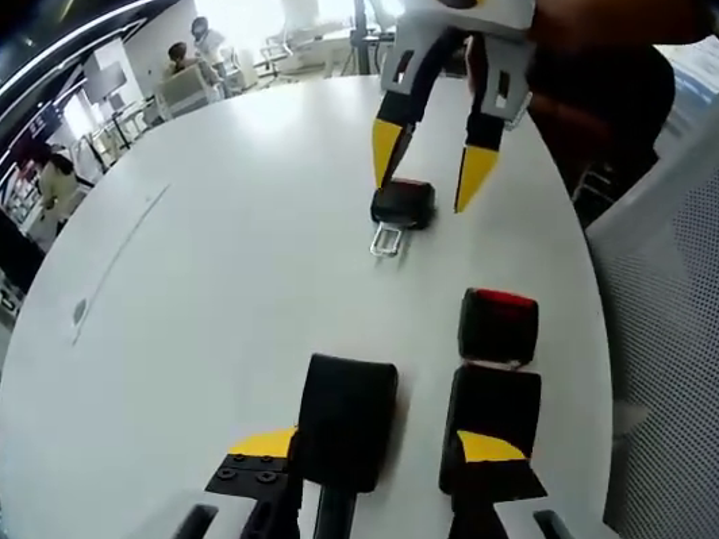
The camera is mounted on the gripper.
Prompt: Let me know whether the surface at column 227, row 469 is farther from the camera than 100 mm.
Response: Nope

Prompt: What's the distance to the surface at column 545, row 192 from the camera position?
Response: It's about 254 mm away.

Prompt: Is distance camera to the surface at column 265, row 83 smaller than 4000 mm?
Response: Yep

